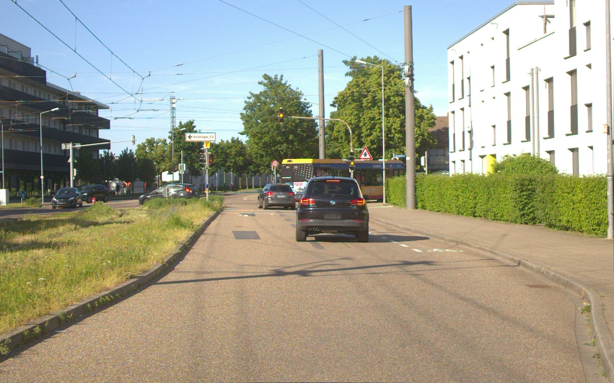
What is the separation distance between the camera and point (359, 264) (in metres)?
20.1

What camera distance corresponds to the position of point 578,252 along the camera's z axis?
21.4 m

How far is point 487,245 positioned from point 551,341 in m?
14.3

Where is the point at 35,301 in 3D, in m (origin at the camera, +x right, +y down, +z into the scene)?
(-2.88, 1.21, 11.71)

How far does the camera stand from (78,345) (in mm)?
9889

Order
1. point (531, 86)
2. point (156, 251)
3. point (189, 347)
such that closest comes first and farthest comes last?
point (189, 347) → point (156, 251) → point (531, 86)

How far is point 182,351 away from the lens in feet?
31.6

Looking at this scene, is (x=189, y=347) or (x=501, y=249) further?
(x=501, y=249)

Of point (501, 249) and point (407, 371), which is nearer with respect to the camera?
point (407, 371)

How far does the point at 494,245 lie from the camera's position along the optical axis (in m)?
24.6

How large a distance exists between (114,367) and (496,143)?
1844 inches

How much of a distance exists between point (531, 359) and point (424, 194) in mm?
44391

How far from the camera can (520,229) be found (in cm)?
3083

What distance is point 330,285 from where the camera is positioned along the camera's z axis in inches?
636

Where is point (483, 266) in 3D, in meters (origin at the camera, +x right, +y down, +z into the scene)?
(3.23, 1.42, 19.82)

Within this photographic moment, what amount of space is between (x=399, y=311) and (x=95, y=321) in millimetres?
3572

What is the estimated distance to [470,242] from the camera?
2675 cm

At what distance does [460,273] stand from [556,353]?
8.83 metres

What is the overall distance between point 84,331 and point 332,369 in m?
3.12

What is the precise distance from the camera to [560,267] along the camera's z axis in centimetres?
1843

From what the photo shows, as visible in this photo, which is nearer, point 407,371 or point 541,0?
point 407,371

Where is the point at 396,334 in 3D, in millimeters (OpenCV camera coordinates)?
(908, 1451, 10877)

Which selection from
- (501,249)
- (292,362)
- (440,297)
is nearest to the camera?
(292,362)
